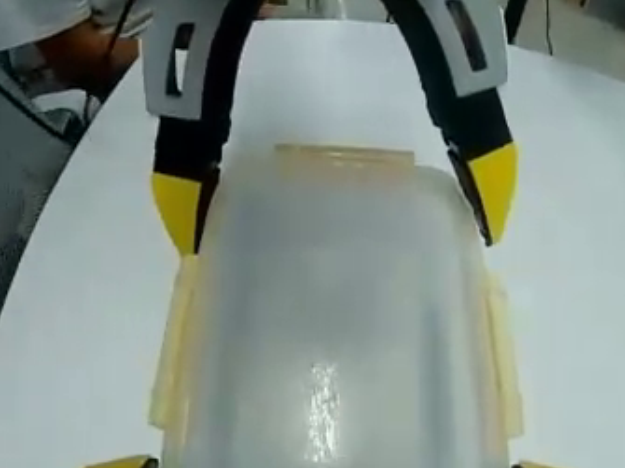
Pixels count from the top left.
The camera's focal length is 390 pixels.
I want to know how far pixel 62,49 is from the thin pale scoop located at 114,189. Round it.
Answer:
not in the image
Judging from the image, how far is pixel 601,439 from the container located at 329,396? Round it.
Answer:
about 17 centimeters
